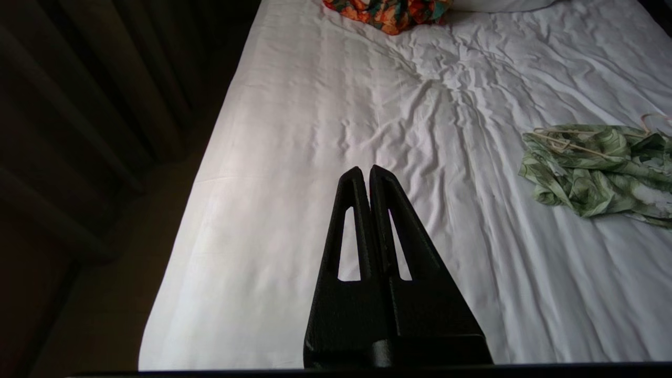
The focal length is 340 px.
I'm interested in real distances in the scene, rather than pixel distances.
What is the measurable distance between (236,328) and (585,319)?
0.511 meters

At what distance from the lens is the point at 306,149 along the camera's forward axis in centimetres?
69.4

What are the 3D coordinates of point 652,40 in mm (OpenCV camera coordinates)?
(841, -400, 889)

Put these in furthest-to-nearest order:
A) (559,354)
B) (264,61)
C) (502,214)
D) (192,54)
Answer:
(192,54) > (264,61) > (502,214) > (559,354)

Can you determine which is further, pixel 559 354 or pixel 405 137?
pixel 405 137

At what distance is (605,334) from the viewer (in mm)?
478

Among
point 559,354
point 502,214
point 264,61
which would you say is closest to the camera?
point 559,354

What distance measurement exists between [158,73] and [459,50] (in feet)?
3.697

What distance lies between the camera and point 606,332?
0.480 meters

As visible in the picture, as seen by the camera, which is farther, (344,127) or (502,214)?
(344,127)

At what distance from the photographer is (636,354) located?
463mm

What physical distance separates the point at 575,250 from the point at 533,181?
0.147 m

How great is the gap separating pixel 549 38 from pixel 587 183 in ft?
1.782

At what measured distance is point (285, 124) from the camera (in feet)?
2.411

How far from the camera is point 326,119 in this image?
74.7 centimetres

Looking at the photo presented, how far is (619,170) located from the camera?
1.952 ft

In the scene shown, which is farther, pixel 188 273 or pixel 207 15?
pixel 207 15

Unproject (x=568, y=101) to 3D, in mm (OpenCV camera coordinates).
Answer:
(535, -207, 766)

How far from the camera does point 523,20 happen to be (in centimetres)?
97.4

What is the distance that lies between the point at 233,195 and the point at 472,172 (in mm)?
461

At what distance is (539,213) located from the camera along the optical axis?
597 millimetres

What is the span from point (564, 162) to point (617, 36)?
0.581 metres

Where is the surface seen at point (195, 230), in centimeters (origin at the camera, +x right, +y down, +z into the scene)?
(-24.2, 6.7, 57.6)
